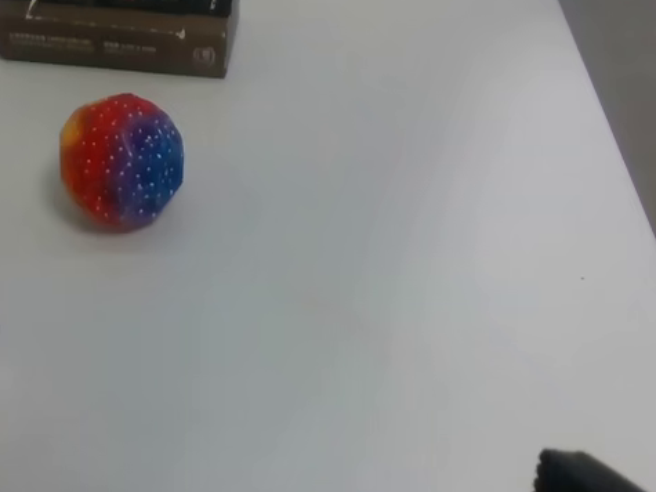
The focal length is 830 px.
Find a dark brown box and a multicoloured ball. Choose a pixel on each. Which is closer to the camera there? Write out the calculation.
Dark brown box: at (113, 20), depth: about 42.3 cm
Multicoloured ball: at (122, 162), depth: about 34.7 cm
Comparison: 34.7 < 42.3
Closer to the camera: multicoloured ball
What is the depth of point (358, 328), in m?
0.35
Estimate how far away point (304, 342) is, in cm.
34.5
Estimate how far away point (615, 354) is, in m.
0.34
